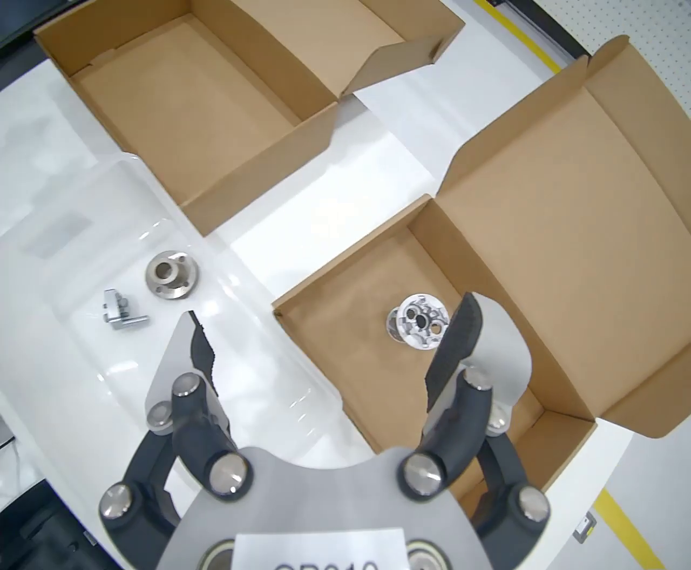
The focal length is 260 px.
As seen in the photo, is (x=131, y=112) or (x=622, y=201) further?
(x=131, y=112)

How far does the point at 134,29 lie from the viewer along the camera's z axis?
12.96 inches

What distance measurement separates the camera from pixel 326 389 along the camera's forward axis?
0.287 m

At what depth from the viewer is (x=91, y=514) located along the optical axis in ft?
0.746

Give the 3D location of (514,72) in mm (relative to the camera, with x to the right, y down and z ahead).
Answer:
(812, -962, 1152)

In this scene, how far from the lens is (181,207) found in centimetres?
23.2

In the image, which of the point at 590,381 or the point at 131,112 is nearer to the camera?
the point at 590,381

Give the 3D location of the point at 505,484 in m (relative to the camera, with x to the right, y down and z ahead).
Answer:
(0.044, 0.056, 0.066)

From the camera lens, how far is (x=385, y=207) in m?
0.344

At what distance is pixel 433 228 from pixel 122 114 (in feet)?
1.383

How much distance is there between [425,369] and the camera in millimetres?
309

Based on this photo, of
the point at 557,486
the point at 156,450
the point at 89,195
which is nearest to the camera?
the point at 156,450

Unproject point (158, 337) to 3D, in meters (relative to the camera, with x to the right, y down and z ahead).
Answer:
(-0.199, 0.067, 0.274)

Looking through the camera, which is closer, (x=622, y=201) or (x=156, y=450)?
(x=156, y=450)

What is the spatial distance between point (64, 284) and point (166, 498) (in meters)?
0.334

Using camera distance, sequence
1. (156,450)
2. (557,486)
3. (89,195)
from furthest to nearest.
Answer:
(557,486)
(89,195)
(156,450)

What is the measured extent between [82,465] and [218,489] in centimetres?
33.6

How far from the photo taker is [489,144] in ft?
0.831

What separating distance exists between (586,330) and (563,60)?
176.9cm

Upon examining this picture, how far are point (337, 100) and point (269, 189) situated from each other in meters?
0.130

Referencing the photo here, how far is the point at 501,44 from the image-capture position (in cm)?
118.1

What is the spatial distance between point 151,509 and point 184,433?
20 millimetres

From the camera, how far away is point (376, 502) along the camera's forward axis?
52 millimetres
